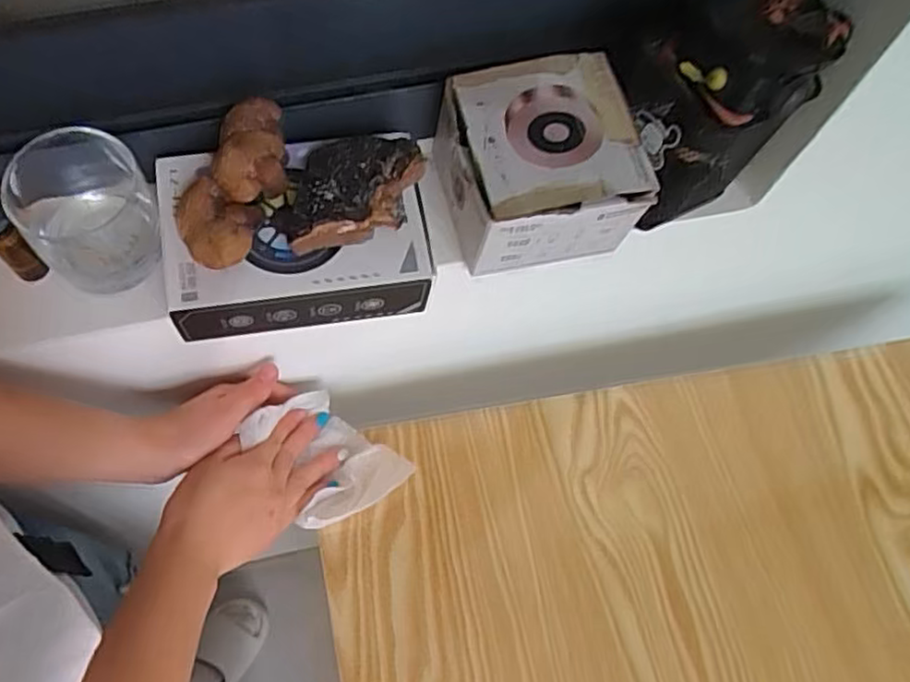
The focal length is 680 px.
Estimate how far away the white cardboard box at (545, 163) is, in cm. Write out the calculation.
Edge pixels: (441, 184), (641, 142)
True size ≈ 12.5 cm
Size in the image = √((641 − 441)² + (184 − 142)²) = 204 px
Distance from the camera = focal length × true size ÷ size in the image = 680 × 12.5 ÷ 204 = 41.7 cm
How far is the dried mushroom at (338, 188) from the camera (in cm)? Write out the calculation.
Edge pixels: (273, 208), (423, 173)
True size ≈ 8.6 cm
Size in the image = √((423 − 273)² + (208 − 173)²) = 154 px
Distance from the camera = focal length × true size ÷ size in the image = 680 × 8.6 ÷ 154 = 38.0 cm
